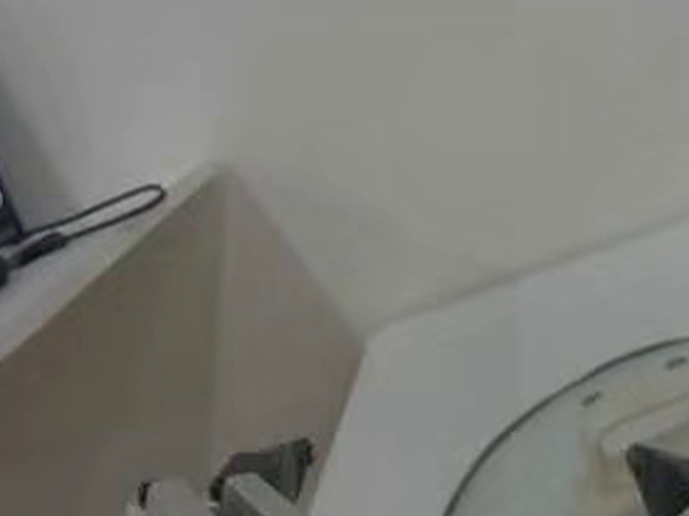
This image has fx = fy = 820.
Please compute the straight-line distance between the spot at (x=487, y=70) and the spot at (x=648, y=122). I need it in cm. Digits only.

13.7

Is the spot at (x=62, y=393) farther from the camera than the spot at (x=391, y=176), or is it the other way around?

spot at (x=62, y=393)

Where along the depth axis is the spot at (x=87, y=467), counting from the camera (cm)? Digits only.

87.6

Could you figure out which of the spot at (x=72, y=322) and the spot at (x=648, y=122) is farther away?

spot at (x=72, y=322)

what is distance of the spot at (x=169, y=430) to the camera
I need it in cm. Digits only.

84.0

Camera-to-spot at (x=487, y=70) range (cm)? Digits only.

64.7

